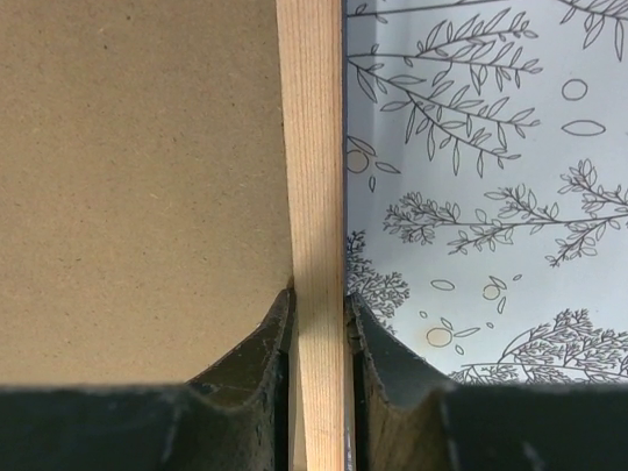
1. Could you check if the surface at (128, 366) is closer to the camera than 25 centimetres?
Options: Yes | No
Yes
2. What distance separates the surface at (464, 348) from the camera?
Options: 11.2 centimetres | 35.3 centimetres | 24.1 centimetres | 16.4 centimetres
16.4 centimetres
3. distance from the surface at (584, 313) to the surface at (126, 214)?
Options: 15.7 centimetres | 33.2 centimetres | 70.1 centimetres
15.7 centimetres
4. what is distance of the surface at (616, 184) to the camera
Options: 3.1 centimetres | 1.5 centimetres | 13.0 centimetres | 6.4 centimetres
13.0 centimetres
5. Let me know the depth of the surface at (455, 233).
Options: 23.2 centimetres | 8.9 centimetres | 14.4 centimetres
14.4 centimetres
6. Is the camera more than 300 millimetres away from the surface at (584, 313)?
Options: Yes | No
No
